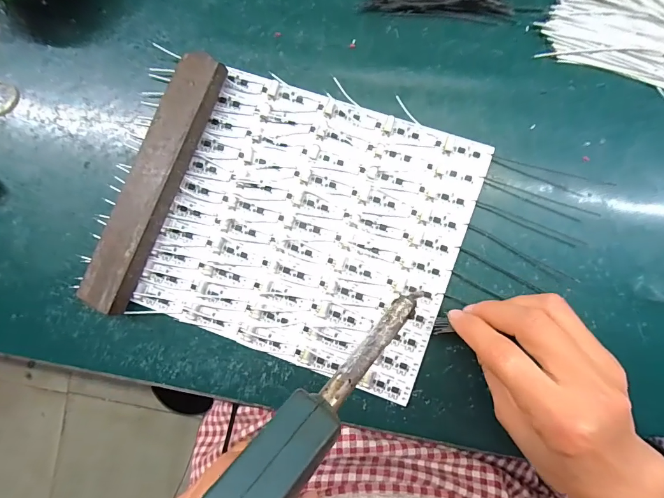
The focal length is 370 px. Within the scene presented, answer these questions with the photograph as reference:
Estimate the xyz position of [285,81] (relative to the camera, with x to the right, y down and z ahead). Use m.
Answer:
(-0.036, -0.129, 0.281)

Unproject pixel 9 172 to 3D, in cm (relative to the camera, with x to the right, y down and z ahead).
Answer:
(-26.1, -6.2, 29.6)

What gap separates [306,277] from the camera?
27.5 cm

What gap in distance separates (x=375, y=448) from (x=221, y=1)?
0.380 meters

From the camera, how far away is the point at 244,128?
0.922 feet

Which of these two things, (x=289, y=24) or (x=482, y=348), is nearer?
(x=482, y=348)

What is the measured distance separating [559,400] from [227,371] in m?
0.216

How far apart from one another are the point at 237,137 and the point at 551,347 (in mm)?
249

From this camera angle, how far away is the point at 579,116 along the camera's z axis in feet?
0.867

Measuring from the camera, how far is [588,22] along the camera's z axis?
0.843 ft

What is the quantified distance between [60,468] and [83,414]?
161mm

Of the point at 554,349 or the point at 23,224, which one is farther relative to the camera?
the point at 23,224

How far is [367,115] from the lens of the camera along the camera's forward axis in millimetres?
274

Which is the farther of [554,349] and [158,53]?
[158,53]

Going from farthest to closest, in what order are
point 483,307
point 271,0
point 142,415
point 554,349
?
point 142,415 → point 271,0 → point 483,307 → point 554,349

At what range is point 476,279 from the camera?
0.266 meters

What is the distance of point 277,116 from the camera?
27.9 cm

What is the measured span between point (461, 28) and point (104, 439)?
1.324 meters

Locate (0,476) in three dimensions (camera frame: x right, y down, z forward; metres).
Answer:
(-0.961, 0.660, 1.063)

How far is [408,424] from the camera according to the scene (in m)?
0.264

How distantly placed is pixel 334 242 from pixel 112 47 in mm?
238

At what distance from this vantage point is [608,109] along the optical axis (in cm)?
26.4

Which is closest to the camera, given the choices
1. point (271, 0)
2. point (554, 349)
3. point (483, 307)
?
point (554, 349)
